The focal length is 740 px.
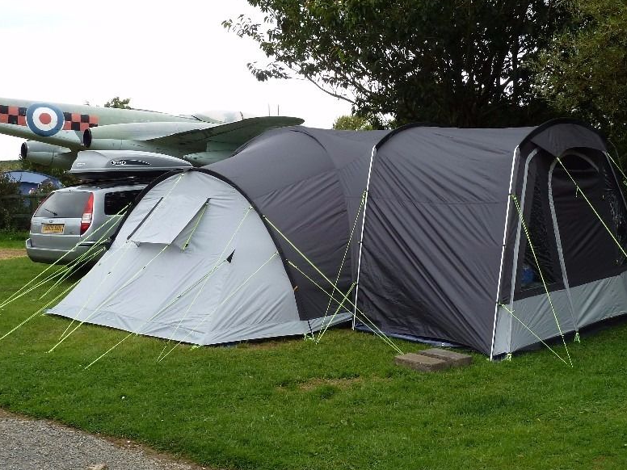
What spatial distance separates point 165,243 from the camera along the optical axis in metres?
7.51

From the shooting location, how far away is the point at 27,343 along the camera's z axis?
7192 mm

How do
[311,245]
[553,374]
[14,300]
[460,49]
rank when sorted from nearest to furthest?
[553,374]
[311,245]
[14,300]
[460,49]

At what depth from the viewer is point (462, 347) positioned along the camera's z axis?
658cm

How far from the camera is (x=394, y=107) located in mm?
13400

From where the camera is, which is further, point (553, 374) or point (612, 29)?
point (612, 29)

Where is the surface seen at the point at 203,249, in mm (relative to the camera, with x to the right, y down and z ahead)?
(-1103, 149, 7410)

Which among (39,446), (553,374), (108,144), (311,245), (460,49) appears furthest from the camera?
(108,144)

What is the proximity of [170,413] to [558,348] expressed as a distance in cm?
355

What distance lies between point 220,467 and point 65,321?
4.41m

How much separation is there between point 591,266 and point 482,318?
1709 millimetres

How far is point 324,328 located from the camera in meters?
7.33

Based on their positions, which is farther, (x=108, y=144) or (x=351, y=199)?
(x=108, y=144)

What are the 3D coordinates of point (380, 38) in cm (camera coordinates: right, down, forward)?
(104, -306, 1141)

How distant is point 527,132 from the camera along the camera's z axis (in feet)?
22.8

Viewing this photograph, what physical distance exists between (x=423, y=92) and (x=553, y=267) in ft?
20.4

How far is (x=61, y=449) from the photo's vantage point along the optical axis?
14.9 ft

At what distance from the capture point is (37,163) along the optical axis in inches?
729

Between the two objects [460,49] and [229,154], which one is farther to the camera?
[229,154]

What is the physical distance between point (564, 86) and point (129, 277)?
18.8 ft

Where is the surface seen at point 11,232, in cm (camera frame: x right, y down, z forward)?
(-833, -6, 2057)

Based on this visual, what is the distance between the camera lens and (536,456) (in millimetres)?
4110

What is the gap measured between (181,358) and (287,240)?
156 cm
